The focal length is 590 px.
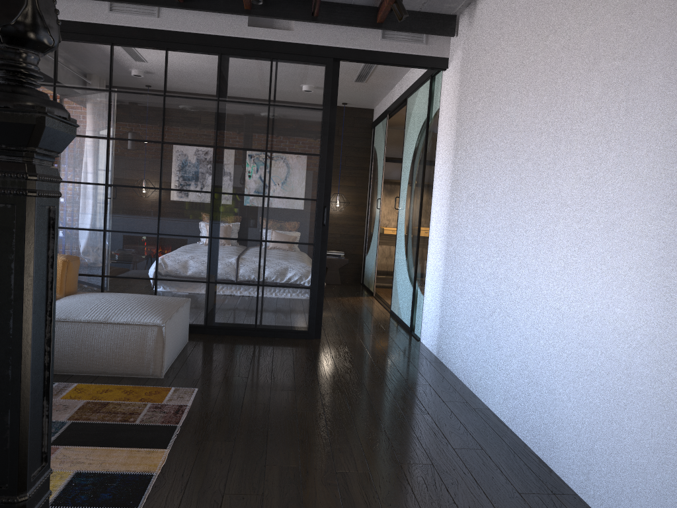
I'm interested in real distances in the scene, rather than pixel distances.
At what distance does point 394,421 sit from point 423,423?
0.16 m

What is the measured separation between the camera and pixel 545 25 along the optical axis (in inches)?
120

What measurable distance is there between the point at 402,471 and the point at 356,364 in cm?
176

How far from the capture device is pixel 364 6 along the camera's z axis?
181 inches

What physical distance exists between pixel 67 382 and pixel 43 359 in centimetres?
238

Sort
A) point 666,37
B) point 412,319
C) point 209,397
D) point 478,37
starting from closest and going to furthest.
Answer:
point 666,37 → point 209,397 → point 478,37 → point 412,319

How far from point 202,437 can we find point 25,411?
1.65 metres

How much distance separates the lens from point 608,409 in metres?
2.27

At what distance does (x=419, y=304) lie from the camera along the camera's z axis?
5.49 meters

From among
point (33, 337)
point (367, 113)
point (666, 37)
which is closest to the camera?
point (33, 337)

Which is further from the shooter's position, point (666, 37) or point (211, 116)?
point (211, 116)

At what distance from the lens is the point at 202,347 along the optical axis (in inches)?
176

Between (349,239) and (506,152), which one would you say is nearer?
(506,152)

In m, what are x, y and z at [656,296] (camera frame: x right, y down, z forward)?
(1.10, 0.13, 2.02)

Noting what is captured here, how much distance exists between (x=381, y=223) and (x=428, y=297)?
4240 millimetres

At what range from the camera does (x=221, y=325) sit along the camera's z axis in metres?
4.96

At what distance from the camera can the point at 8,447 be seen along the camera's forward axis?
3.98ft

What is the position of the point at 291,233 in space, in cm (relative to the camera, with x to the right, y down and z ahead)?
(-39, -20, 495)

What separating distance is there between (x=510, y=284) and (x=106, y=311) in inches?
97.3

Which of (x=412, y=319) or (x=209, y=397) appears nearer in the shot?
(x=209, y=397)

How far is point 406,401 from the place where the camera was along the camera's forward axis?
3531 mm

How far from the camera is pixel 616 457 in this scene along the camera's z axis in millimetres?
2198

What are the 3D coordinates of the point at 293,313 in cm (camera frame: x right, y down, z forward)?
(-39, 48, 501)
